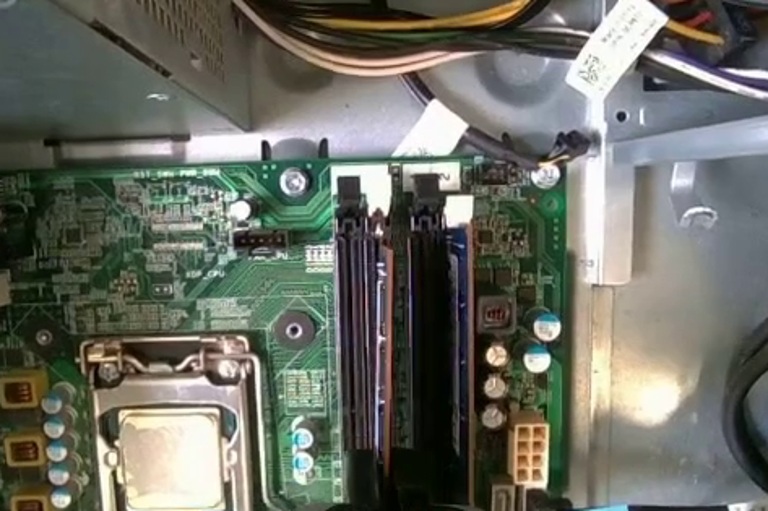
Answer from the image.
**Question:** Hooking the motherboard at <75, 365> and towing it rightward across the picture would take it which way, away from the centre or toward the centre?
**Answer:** toward the centre

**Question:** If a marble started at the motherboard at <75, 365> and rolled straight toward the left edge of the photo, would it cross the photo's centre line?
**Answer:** no

